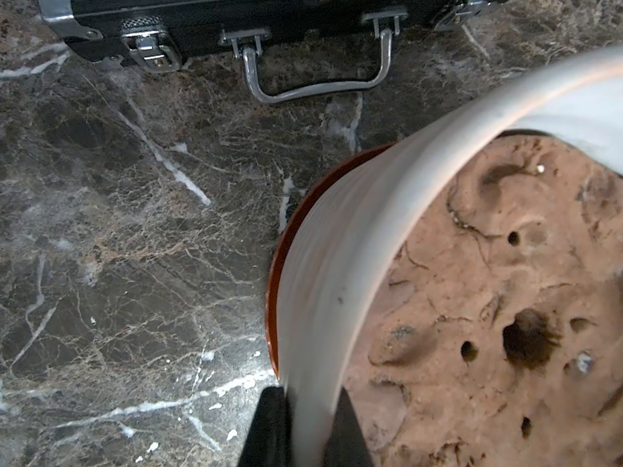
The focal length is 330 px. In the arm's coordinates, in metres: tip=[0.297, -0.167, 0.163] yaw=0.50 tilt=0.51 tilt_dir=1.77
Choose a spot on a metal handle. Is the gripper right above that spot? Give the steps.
Metal handle: pixel (318, 88)
Going straight down, the gripper lands at: (306, 400)
Error right in the image ≈ 0.031 m
Error up in the image ≈ 0.137 m
Image right, in the arm's axes = (cos(yaw), sin(yaw)) = (cos(0.50), sin(0.50)) = (0.878, 0.479)
Image up, in the arm's axes = (-sin(yaw), cos(yaw)) = (-0.479, 0.878)
Move = error right · image right + error up · image up = 0.031 · (0.878, 0.479) + 0.137 · (-0.479, 0.878) = (-0.038, 0.135) m
Goal = tip + move = (0.297, -0.167) + (-0.038, 0.135) = (0.259, -0.032) m
Distance to move = √((-0.038)² + 0.135²) = 0.140 m
Lined up (within 0.02 m)? 0.140 ≥ 0.02, so no
